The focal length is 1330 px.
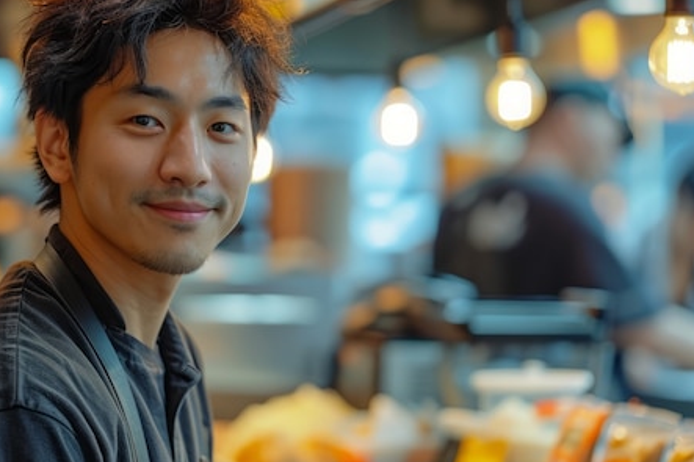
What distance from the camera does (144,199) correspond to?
1892mm

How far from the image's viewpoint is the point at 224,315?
19.2ft

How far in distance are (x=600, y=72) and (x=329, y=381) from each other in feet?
9.13

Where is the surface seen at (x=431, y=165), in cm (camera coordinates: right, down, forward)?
(69, -53, 1077)

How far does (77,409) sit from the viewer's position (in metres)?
1.67

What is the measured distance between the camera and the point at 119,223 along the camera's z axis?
1.91 metres

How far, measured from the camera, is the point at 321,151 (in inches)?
438

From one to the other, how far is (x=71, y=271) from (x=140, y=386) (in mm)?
203

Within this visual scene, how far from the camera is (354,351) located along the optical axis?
462 centimetres

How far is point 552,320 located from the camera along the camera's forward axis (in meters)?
3.68

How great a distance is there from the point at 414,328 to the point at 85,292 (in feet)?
7.52

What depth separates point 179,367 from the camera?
2116 mm

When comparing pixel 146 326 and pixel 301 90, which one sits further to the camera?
pixel 301 90

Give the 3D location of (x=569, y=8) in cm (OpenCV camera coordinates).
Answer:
(54, -54, 325)

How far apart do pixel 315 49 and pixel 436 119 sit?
261 inches

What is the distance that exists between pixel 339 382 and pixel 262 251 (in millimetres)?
5290

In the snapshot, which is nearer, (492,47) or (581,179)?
(492,47)

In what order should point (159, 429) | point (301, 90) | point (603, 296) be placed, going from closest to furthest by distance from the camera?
point (159, 429) < point (603, 296) < point (301, 90)

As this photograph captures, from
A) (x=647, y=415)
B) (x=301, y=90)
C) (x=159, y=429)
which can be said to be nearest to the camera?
(x=159, y=429)

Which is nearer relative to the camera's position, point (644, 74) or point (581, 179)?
point (581, 179)

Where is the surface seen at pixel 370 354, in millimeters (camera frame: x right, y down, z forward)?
(78, 410, 4389)

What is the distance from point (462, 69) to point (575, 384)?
312 inches

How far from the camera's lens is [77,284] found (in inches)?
76.2
